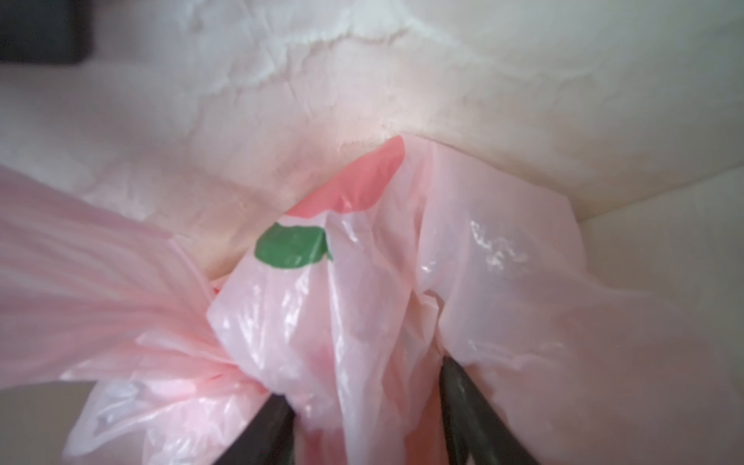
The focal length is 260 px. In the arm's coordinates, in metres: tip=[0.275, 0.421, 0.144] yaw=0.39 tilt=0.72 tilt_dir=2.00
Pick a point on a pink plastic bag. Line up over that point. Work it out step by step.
Pink plastic bag: pixel (159, 365)
Going straight down, the gripper lands at: (373, 372)
Error right in the picture ≈ -0.066 m
Error up in the picture ≈ 0.005 m
Picture right, in the arm's axes = (cos(yaw), sin(yaw)) = (cos(0.39), sin(0.39)) = (0.925, 0.380)
Picture up, in the arm's axes = (-sin(yaw), cos(yaw)) = (-0.380, 0.925)
Move = error right × picture right + error up × picture up = -0.066 × (0.925, 0.380) + 0.005 × (-0.380, 0.925) = (-0.063, -0.020) m
Goal = tip + move = (0.275, 0.421) + (-0.063, -0.020) = (0.212, 0.401) m
Distance to move = √((-0.063)² + (-0.020)²) = 0.066 m
Lined up to begin with (within 0.02 m)? 0.066 ≥ 0.02, so no
